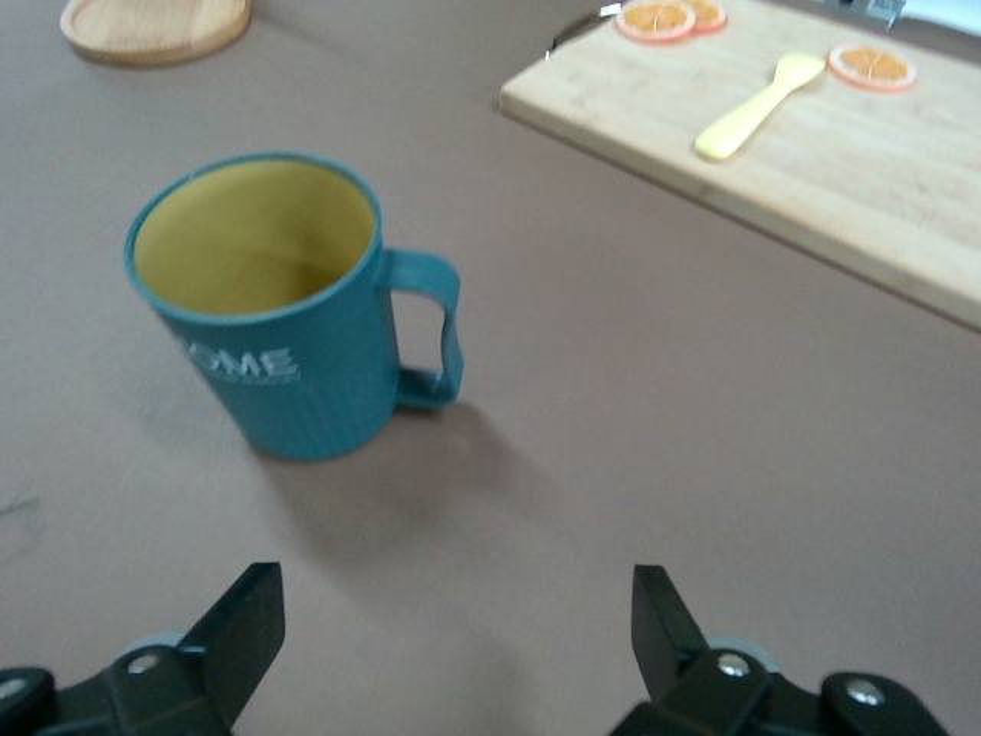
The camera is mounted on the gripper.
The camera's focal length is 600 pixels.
Along the tool axis, the cup sits beyond the tool tip by 1.9 centimeters.
In the gripper frame, the vertical correction needed to align with the cup is 7.6 centimeters up.
Relative to my fingers, the cup is on my left.
